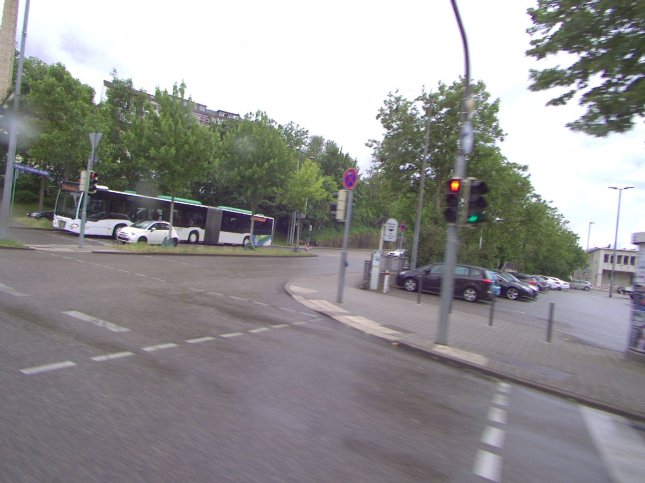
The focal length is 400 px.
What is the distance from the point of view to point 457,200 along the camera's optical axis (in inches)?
298

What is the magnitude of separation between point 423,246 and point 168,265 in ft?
48.9

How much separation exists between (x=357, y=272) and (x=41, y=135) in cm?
1942

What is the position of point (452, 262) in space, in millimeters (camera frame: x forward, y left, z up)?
(7804, -2503, -394)

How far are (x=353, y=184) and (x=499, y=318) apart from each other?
7087mm

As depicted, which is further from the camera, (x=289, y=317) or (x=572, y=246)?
(x=572, y=246)

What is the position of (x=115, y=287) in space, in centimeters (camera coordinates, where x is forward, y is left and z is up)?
(924, 493, -107)

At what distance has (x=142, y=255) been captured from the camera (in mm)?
17270

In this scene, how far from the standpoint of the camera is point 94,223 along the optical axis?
21980 millimetres

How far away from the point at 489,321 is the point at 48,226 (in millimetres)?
23999

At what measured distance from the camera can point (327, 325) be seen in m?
8.44

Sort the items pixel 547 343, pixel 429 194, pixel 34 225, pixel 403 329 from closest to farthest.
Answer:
pixel 403 329
pixel 547 343
pixel 34 225
pixel 429 194

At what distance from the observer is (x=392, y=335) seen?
26.5 ft

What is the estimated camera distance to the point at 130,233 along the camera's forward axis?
69.6ft

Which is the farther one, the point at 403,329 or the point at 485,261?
the point at 485,261

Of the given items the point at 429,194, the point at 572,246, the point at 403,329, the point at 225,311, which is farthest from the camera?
the point at 572,246

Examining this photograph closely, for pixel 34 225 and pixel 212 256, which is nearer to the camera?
pixel 212 256

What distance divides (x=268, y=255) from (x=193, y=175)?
24.5 feet

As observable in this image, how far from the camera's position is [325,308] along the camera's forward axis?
400 inches

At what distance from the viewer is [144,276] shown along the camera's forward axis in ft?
37.6

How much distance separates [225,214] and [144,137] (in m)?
12.1

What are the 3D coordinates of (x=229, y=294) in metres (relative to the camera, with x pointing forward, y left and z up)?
(10.64, 2.51, -1.40)

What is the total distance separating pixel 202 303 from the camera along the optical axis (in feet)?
29.0
